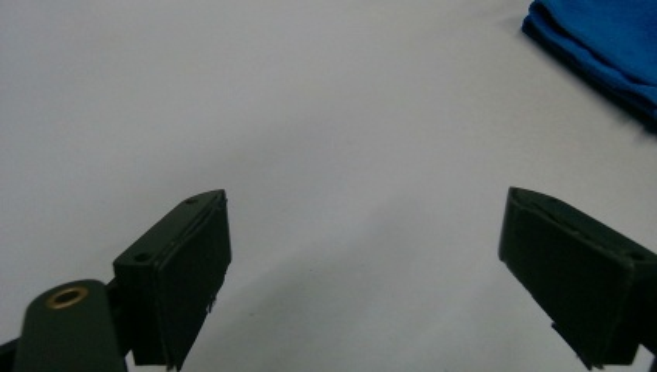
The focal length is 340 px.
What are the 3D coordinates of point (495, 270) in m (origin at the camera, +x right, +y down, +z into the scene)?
(0.072, 0.036, 0.145)

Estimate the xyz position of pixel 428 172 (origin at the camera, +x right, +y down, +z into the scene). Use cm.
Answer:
(5.1, -0.7, 17.4)

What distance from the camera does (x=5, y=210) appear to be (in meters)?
0.144

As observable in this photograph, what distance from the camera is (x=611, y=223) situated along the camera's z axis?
164mm

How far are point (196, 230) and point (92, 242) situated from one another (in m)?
0.093

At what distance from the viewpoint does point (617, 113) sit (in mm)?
213

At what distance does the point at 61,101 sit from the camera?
18.3 centimetres

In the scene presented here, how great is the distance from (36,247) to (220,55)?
0.478 feet

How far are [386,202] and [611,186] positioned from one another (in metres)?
0.124

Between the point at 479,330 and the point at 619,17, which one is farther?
the point at 619,17

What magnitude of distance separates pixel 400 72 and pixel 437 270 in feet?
0.448

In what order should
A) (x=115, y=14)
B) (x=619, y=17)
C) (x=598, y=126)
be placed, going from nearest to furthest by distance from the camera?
(x=598, y=126) → (x=115, y=14) → (x=619, y=17)

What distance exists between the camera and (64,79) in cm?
19.3

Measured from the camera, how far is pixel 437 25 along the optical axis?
26.1 cm

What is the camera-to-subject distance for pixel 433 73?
0.732ft

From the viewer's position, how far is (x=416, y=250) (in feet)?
0.485

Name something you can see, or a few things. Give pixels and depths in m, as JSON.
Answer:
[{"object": "blue cloth", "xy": [605, 47], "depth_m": 0.235}]

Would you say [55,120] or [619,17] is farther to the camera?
[619,17]
